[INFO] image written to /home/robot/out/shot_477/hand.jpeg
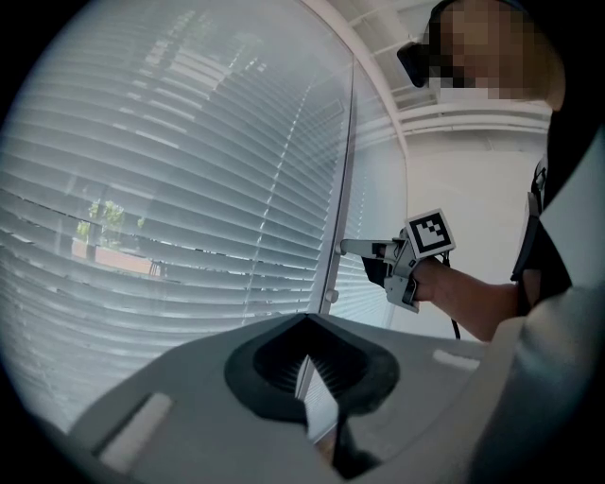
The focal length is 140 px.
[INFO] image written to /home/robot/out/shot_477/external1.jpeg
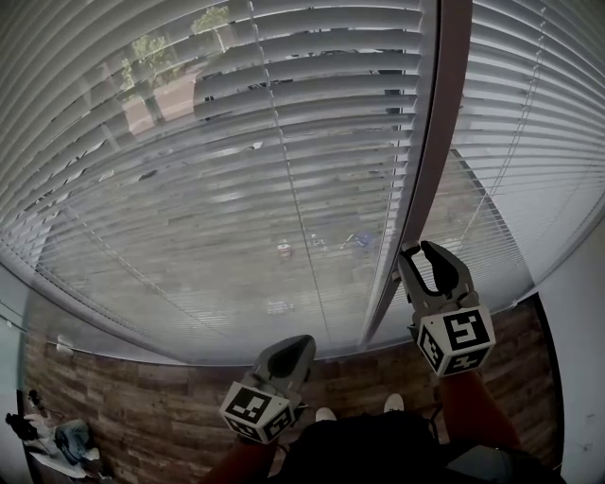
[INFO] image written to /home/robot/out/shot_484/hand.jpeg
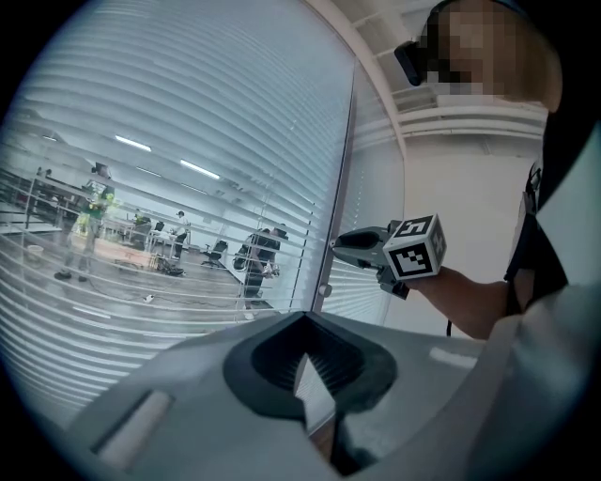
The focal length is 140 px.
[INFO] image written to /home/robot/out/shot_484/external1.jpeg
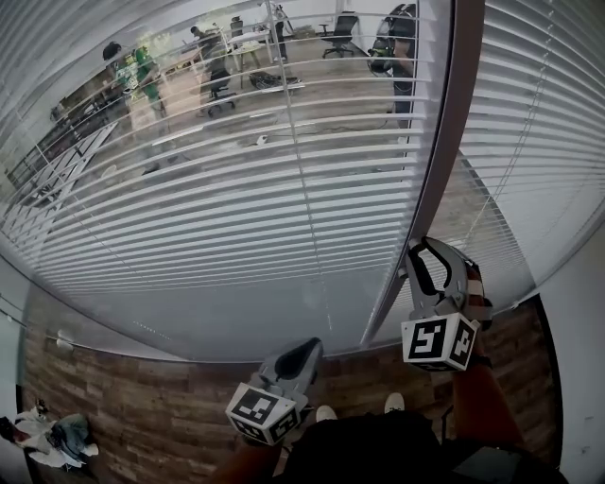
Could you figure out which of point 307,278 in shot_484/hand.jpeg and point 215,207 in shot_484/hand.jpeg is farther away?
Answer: Point 307,278 in shot_484/hand.jpeg.
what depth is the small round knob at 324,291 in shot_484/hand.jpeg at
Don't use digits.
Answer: Thirty-two centimetres.
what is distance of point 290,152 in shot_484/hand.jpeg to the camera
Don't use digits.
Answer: Twenty-six centimetres.
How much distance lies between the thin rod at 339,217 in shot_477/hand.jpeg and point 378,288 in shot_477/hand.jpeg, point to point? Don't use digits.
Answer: Fifty-two centimetres.
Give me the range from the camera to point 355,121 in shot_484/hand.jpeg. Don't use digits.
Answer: Forty-three centimetres.
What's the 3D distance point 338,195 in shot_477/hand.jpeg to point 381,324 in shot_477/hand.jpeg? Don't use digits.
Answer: Ninety-four centimetres.
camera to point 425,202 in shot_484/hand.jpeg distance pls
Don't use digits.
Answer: One hundred seven centimetres.
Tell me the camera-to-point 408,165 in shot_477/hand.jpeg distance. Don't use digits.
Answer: One hundred twenty-three centimetres.
